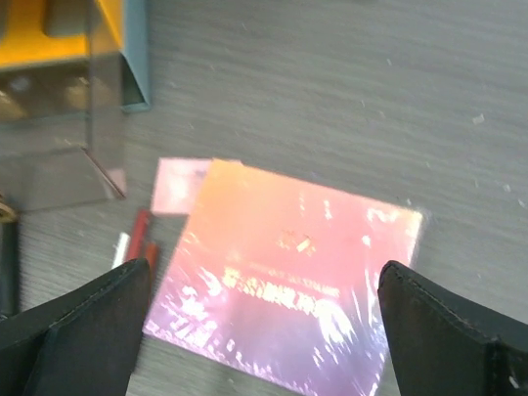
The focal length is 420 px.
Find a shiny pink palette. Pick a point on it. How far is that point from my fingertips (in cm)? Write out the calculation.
Where the fingertips would meet: pixel (261, 269), depth ≈ 14.9 cm
Shiny pink palette: pixel (290, 272), depth ≈ 30.8 cm
Forward = object depth − fingertip depth = 30.8 − 14.9 = 15.9 cm
Right of the fingertips ≈ 1.8 cm
Down from the fingertips ≈ 2.1 cm
Total distance = √(forward² + right² + down²) = √(15.9² + 1.8² + 2.1²) = 16.1 cm
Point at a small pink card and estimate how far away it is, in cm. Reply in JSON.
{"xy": [178, 184], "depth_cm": 35.8}
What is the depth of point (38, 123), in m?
0.398
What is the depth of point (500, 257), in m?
0.337
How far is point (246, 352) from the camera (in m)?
0.295
